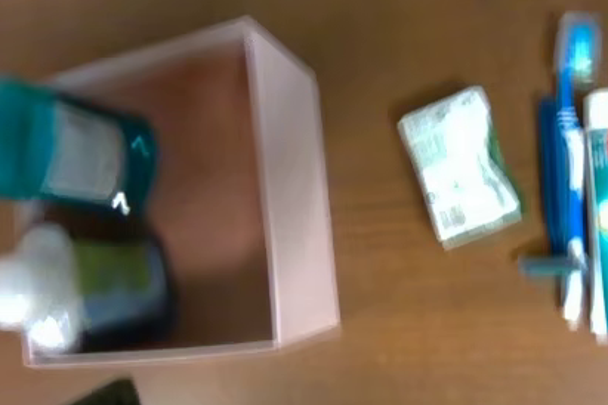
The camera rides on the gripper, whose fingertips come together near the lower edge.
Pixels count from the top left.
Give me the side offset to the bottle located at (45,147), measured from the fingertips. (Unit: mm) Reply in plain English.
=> The left/right gap between the gripper fingers and the bottle located at (45,147) measures 215 millimeters to the left.
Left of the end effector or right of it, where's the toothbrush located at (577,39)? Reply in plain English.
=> The toothbrush located at (577,39) lies to the gripper's right.
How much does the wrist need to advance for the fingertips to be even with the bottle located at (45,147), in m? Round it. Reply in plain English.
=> Projected onto the approach axis, the distance from the fingertips to the bottle located at (45,147) comes to 0.23 meters.
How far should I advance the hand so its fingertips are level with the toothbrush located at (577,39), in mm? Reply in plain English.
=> To be level with the toothbrush located at (577,39), the gripper must still advance 252 millimeters.
